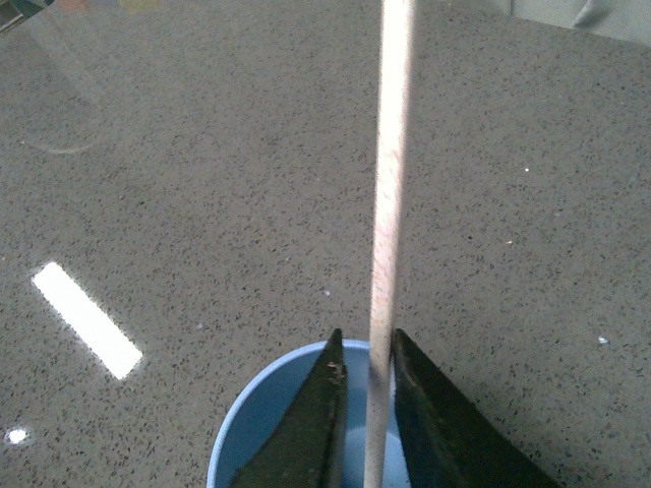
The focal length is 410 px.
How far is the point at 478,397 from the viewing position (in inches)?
8.35

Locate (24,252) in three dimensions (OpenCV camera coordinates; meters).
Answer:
(-0.248, 0.003, 0.331)

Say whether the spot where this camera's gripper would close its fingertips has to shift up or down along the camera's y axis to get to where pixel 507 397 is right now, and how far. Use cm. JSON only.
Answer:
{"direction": "down", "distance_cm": 5.5}

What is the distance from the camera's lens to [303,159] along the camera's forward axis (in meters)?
0.325

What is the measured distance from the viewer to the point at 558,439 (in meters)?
0.196

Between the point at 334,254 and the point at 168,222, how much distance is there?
13.8 centimetres

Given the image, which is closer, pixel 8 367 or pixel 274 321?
pixel 274 321

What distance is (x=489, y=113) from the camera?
12.42 inches

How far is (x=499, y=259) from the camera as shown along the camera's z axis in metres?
0.250

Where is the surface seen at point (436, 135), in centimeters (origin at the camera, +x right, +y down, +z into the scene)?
(8.6, -8.8, 31.4)

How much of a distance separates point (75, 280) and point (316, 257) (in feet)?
0.614

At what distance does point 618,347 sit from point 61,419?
32.6 cm

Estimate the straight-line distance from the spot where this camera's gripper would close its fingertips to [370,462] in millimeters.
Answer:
35

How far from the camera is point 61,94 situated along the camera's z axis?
1.474 ft

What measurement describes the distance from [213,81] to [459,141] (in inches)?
9.88

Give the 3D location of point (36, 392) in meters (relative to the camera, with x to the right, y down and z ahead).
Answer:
(-0.189, 0.094, 0.262)

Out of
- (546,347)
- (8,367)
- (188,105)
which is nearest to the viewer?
(546,347)

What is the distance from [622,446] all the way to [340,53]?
14.47 inches

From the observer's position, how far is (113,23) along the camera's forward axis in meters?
0.513

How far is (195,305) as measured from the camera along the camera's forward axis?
0.273 meters

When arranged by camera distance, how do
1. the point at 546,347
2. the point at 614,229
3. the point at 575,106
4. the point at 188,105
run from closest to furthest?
1. the point at 546,347
2. the point at 614,229
3. the point at 575,106
4. the point at 188,105

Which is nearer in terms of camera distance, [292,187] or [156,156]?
[292,187]

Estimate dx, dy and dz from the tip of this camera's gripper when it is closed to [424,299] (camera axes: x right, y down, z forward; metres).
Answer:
(0.052, 0.008, 0.146)

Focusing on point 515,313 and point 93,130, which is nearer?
point 515,313

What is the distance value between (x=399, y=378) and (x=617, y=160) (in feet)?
0.897

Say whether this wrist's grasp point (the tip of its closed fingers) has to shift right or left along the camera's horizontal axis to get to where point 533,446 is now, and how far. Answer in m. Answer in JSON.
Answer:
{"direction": "right", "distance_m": 0.093}

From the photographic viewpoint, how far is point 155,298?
0.282 m
